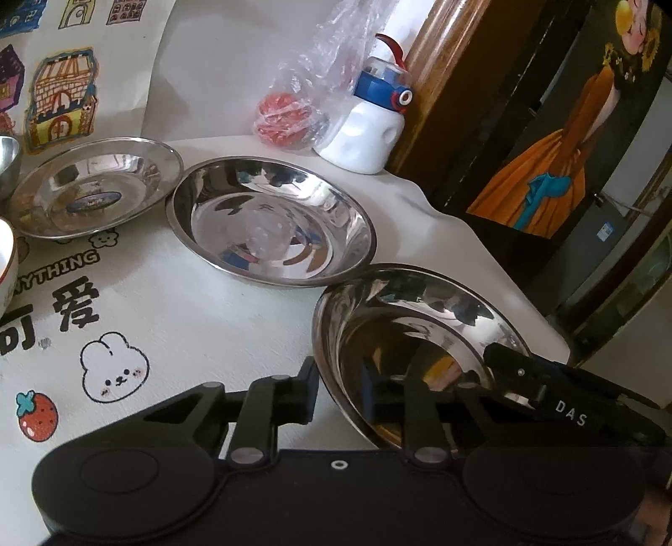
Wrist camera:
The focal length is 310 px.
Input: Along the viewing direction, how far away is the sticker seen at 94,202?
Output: Maybe 19.8 cm.
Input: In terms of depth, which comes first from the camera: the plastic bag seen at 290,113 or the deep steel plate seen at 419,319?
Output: Going with the deep steel plate.
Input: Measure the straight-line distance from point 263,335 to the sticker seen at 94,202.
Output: I get 19.1 cm.
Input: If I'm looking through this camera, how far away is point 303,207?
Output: Around 27.3 cm.
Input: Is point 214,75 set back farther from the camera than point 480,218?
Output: No
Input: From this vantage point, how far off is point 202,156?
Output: Approximately 30.9 cm.
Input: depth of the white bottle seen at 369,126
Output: Maybe 36.0 cm.
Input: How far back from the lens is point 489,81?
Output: 43.9 cm or so.
